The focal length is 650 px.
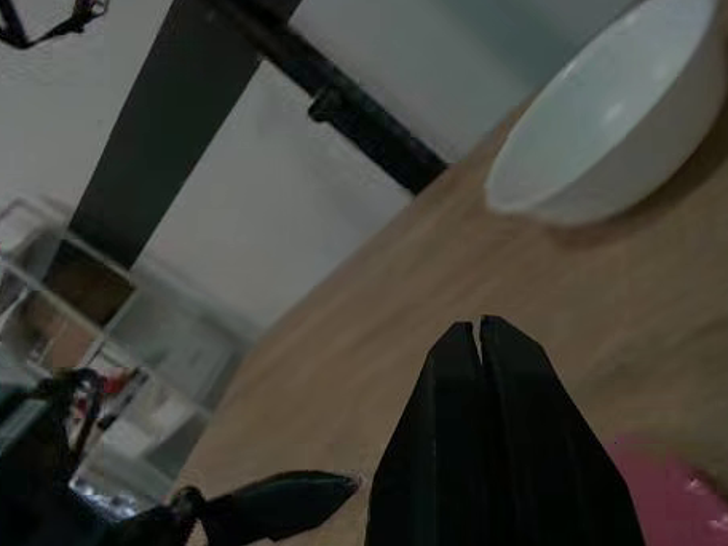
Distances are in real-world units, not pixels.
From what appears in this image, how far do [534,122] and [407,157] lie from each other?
2.525 feet

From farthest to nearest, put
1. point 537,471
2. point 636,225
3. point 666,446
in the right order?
point 636,225, point 666,446, point 537,471

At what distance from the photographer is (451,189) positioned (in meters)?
0.603

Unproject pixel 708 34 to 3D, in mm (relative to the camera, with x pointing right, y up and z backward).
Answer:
(147, 102, -263)

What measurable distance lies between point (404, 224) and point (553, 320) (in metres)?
0.349

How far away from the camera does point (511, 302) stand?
0.359m

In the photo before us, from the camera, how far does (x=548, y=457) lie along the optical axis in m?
0.070

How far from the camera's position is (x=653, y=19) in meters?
0.325

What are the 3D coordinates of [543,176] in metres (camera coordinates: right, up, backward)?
(0.108, 0.059, -0.381)

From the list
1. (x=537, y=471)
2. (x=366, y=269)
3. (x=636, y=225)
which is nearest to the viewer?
(x=537, y=471)

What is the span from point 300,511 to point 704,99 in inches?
9.68

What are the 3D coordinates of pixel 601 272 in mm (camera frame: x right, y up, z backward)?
(113, 1, -301)

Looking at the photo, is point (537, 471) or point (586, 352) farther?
point (586, 352)

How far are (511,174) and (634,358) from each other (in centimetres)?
17.3

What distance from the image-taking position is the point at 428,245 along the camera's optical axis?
22.13 inches

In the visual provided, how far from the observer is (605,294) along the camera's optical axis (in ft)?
0.936

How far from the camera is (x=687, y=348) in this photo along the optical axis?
0.223m

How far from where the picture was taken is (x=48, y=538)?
0.806ft

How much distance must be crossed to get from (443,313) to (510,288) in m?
0.078

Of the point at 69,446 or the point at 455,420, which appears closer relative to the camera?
the point at 455,420

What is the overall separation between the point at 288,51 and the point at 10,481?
39.97 inches

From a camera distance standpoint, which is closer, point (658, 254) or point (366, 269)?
point (658, 254)

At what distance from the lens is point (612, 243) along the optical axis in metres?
0.309
